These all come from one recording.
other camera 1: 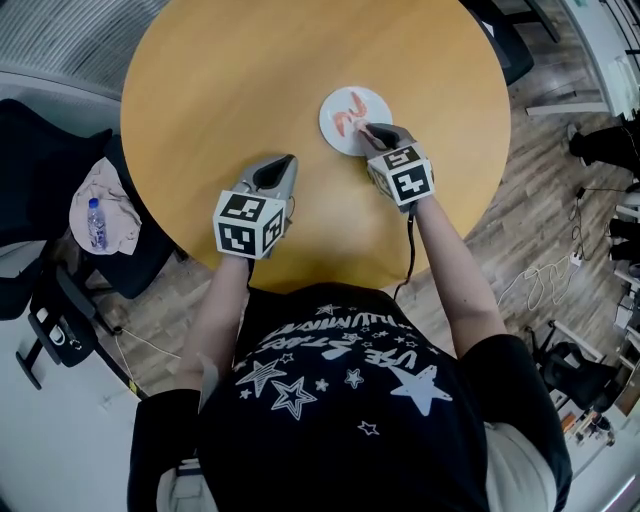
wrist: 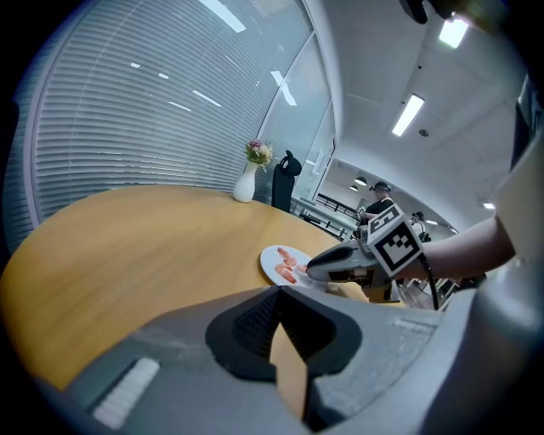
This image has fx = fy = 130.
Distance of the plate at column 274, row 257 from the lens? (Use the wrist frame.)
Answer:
About 26.6 centimetres.
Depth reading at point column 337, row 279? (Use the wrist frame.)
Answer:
About 19.7 centimetres.
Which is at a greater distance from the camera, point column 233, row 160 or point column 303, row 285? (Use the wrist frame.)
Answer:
Point column 233, row 160.
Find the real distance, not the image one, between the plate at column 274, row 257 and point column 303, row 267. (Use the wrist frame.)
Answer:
About 7.3 centimetres.
